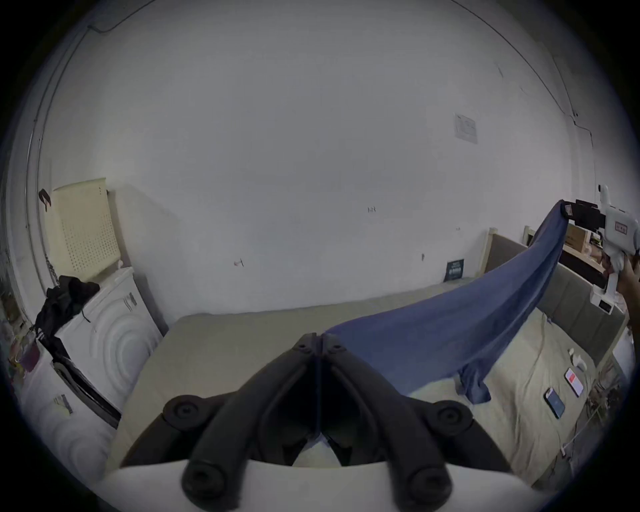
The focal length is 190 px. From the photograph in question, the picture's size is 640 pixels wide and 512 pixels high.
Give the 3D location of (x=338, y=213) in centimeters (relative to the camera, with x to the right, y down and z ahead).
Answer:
(8.2, -20.0, 84.9)

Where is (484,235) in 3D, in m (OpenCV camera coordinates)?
(1.180, -0.156, 1.019)

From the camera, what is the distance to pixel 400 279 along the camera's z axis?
102.7 cm

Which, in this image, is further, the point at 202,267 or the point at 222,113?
the point at 202,267

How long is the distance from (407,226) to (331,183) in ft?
1.495

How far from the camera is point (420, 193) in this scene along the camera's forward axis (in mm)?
862

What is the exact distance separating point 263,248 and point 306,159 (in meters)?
0.448

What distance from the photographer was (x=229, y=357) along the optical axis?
63.4 cm

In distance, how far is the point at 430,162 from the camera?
0.805m

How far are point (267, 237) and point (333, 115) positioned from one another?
63.6cm

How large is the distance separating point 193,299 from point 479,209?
1.869m

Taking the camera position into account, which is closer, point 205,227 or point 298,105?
point 298,105

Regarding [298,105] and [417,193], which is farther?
[417,193]

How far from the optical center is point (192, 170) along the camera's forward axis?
2.231ft

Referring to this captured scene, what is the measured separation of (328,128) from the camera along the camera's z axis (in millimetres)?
701

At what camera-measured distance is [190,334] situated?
0.736m

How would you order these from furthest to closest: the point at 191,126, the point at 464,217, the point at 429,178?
the point at 464,217 > the point at 429,178 > the point at 191,126

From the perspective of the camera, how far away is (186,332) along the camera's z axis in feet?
2.468

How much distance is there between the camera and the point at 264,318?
892mm

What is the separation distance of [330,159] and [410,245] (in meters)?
0.609

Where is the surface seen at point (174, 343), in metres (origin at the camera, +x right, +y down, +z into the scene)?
(-0.697, 0.415, 0.663)

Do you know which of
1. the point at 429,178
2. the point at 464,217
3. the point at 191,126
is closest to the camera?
the point at 191,126

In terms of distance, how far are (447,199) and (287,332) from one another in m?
1.098
